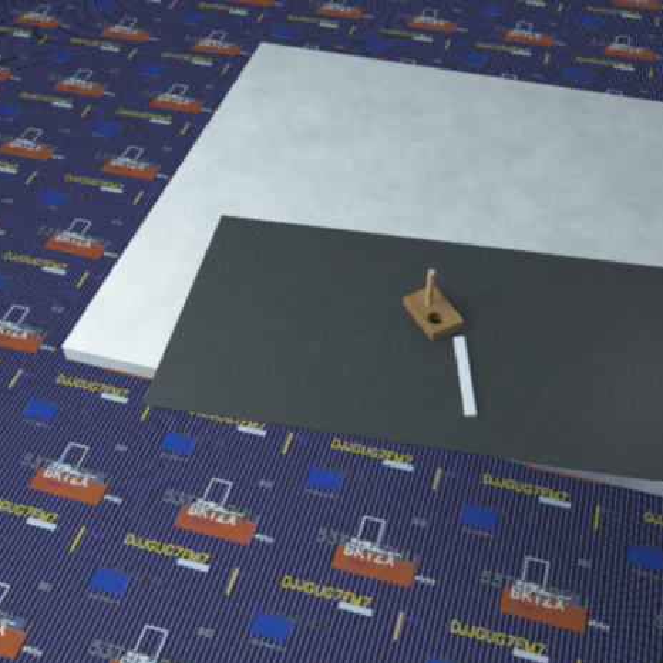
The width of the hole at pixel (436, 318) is 2 cm.
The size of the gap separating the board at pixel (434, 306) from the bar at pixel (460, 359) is 1 cm.
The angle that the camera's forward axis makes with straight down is 41 degrees.
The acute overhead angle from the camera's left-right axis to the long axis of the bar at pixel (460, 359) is 89 degrees.
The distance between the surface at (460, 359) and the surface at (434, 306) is 9 cm.
